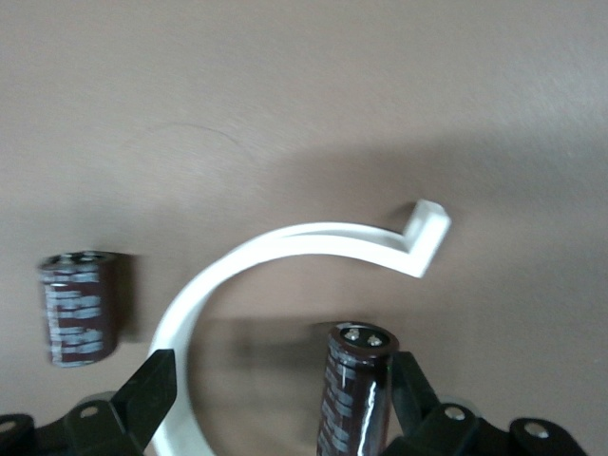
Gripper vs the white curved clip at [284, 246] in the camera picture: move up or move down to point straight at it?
Up.
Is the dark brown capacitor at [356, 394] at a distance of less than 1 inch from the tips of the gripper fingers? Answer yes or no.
No.
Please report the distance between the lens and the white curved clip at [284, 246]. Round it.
Approximately 6 inches.
